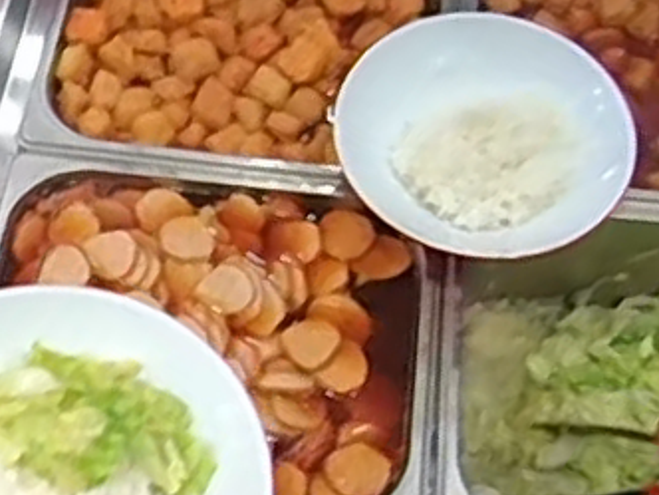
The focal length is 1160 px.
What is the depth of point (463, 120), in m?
0.774
